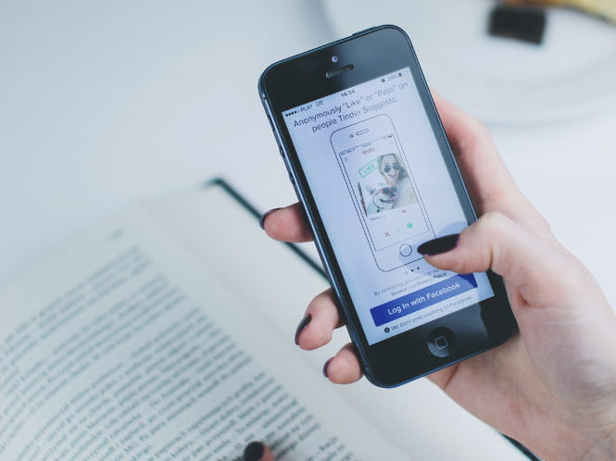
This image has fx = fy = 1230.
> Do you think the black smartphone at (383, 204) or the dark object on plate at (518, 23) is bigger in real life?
The black smartphone
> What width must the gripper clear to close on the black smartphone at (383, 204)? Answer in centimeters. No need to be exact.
6 centimeters
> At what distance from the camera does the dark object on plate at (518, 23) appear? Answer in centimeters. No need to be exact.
57 centimeters
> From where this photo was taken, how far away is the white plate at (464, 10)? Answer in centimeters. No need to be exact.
59 centimeters
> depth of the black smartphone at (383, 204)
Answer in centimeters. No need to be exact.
47 centimeters
